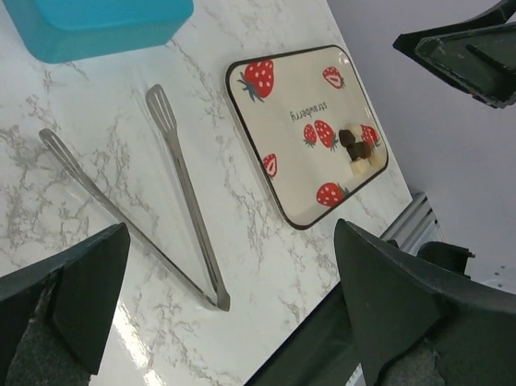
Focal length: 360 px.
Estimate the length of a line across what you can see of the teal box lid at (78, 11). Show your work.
True size ≈ 19.0 cm
Opposite edges: (8, 11), (192, 11)
Apparent size = 192 - 8 = 184 px
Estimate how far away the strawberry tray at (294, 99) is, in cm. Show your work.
True size ≈ 26.9 cm
Opposite edges: (278, 54), (341, 203)
Apparent size = √((341 - 278)² + (203 - 54)²) = 162 px
Distance = focal length × true size / apparent size = 360 × 26.9 / 162 = 59.8 cm
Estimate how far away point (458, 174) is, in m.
0.77
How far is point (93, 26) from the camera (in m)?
0.34
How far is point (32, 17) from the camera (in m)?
0.33
